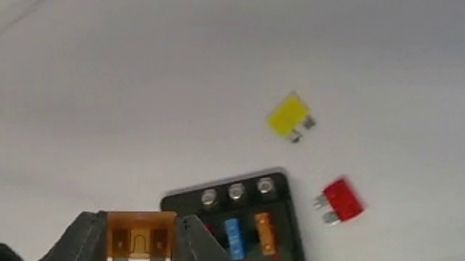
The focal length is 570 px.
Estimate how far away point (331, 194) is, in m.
0.278
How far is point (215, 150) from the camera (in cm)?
30.4
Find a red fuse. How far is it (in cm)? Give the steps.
Position in the image: (338, 197)
Opposite edges: (327, 187), (347, 219)
Span in pixels = √((347 - 327)² + (219 - 187)²) = 38 px
Physical span ≈ 1.8 cm
Depth = focal length × physical span / span in pixels = 570 × 1.8 / 38 = 27.0 cm
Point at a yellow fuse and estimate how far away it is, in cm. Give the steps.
Position in the image: (289, 117)
Opposite edges: (278, 133), (306, 104)
Span in pixels = √((306 - 278)² + (133 - 104)²) = 40 px
Physical span ≈ 2.0 cm
Depth = focal length × physical span / span in pixels = 570 × 2.0 / 40 = 28.5 cm
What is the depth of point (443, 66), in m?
0.259
